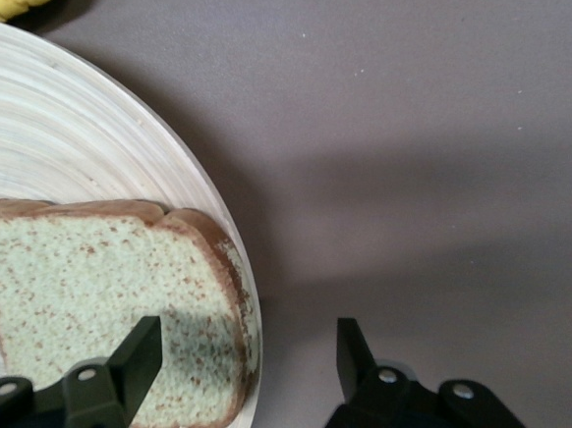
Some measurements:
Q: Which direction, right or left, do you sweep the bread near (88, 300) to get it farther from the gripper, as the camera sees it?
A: left
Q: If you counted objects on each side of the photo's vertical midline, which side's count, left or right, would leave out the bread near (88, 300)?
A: right
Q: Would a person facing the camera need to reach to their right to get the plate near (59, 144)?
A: yes
